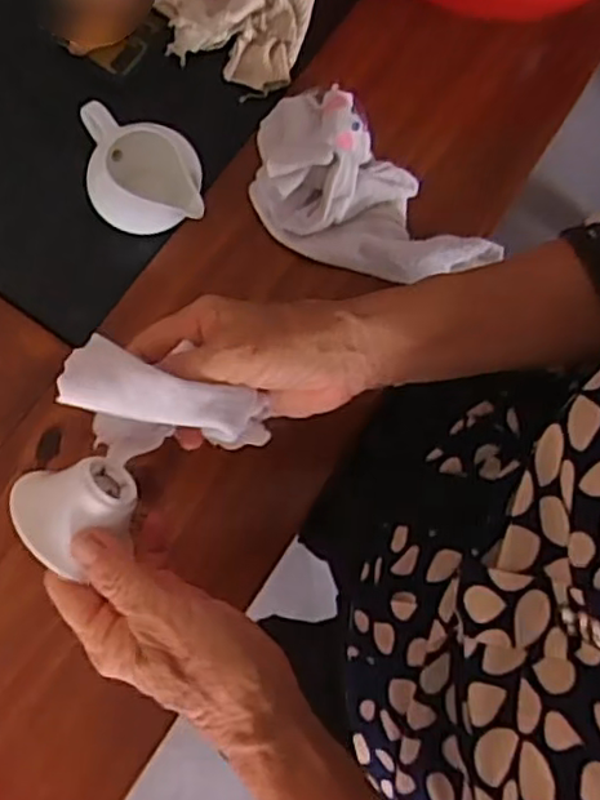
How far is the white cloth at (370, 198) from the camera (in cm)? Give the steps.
Opposite edges: (286, 97), (461, 272)
Real size ≈ 17.6 cm
Size in the image = sqrt((461 - 286)^2 + (272 - 97)^2) = 247 px
Focal length ≈ 790 px
Depth = focal length * real size / size in the image = 790 * 17.6 / 247 = 56.3 cm
